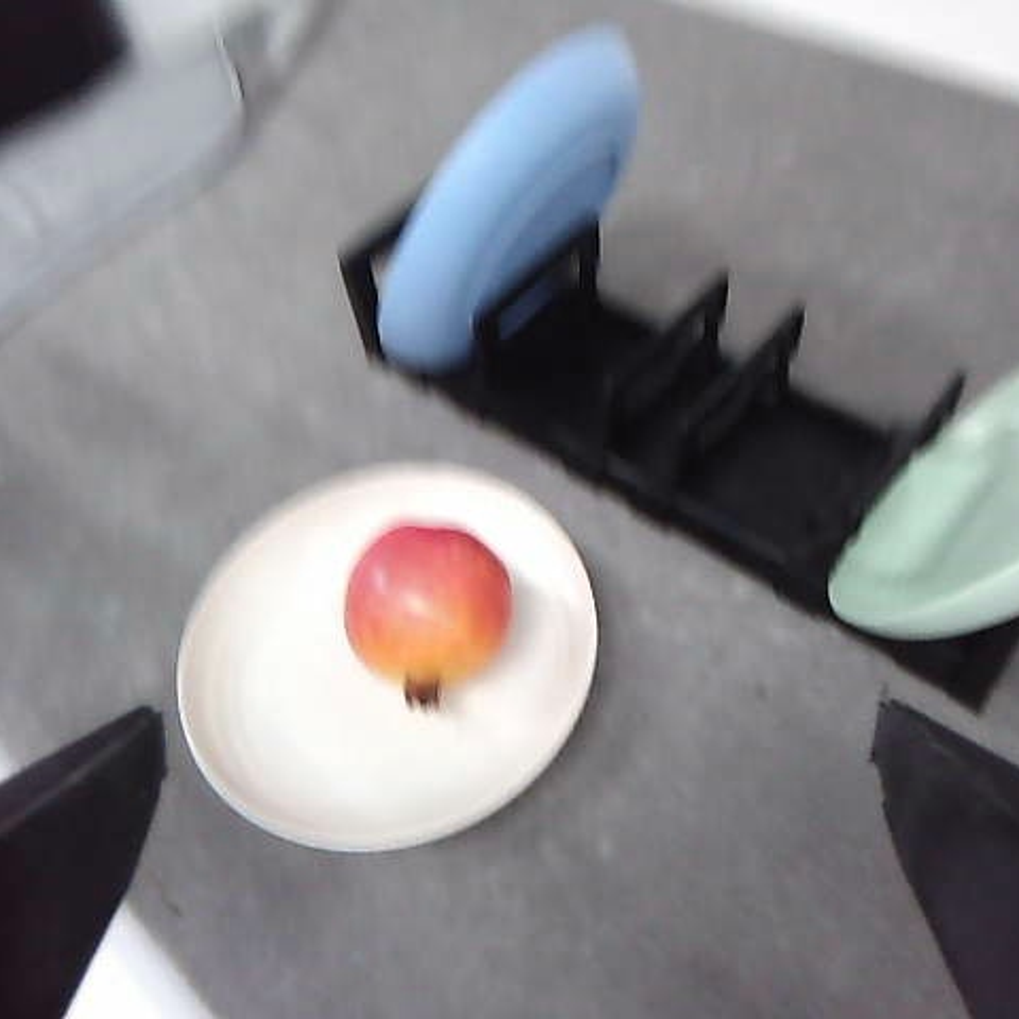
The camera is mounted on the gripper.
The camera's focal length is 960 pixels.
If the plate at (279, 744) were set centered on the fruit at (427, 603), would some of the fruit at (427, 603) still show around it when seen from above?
no
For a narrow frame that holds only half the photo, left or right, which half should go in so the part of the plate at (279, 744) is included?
left
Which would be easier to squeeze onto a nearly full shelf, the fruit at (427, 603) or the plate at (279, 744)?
the fruit
